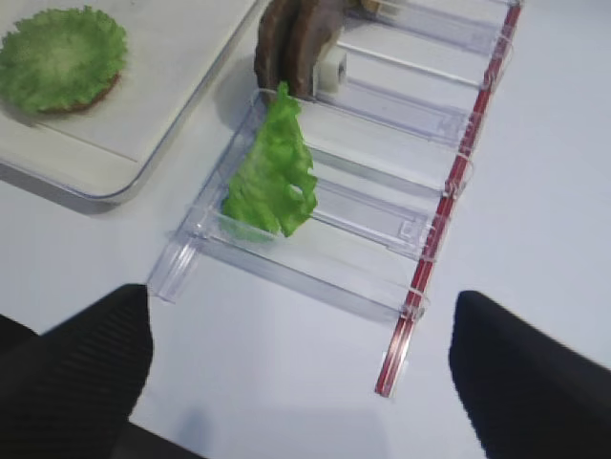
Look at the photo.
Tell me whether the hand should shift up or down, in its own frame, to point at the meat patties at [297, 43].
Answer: up
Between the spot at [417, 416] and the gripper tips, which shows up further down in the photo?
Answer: the spot at [417, 416]
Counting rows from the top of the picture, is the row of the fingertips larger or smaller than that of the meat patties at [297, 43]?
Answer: larger
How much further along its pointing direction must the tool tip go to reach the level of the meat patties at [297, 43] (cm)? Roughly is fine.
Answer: 25 cm
